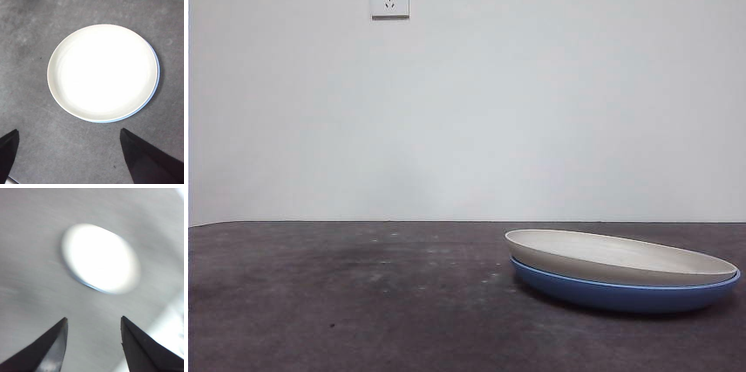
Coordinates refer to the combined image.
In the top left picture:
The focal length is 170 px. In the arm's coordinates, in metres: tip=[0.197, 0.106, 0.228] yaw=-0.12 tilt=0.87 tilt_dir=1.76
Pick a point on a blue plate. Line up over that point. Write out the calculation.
Blue plate: pixel (156, 77)
Going straight down, the gripper lands at: (109, 160)
Offset right in the image ~ 0.094 m
Offset up in the image ~ 0.132 m
Image right, in the arm's axes = (cos(yaw), sin(yaw)) = (cos(-0.12), sin(-0.12)) = (0.993, -0.120)
Image up, in the arm's axes = (-sin(yaw), cos(yaw)) = (0.120, 0.993)
Move = offset right * image right + offset up * image up = 0.094 * (0.993, -0.120) + 0.132 * (0.120, 0.993) = (0.109, 0.120) m
Goal = tip + move = (0.197, 0.106) + (0.109, 0.120) = (0.306, 0.226) m
Distance to move = sqrt(0.109**2 + 0.120**2) = 0.162 m
Lined up already (within 0.02 m)? 0.162 >= 0.02, so no
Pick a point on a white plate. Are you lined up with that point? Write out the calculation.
White plate: pixel (102, 71)
Going straight down, the gripper lands at: (109, 160)
Offset right in the image ~ 0.002 m
Offset up in the image ~ 0.167 m
Image right, in the arm's axes = (cos(yaw), sin(yaw)) = (cos(-0.12), sin(-0.12)) = (0.993, -0.120)
Image up, in the arm's axes = (-sin(yaw), cos(yaw)) = (0.120, 0.993)
Move = offset right * image right + offset up * image up = 0.002 * (0.993, -0.120) + 0.167 * (0.120, 0.993) = (0.022, 0.166) m
Goal = tip + move = (0.197, 0.106) + (0.022, 0.166) = (0.219, 0.272) m
Distance to move = sqrt(0.022**2 + 0.166**2) = 0.167 m
Lined up (within 0.02 m)? 0.167 >= 0.02, so no
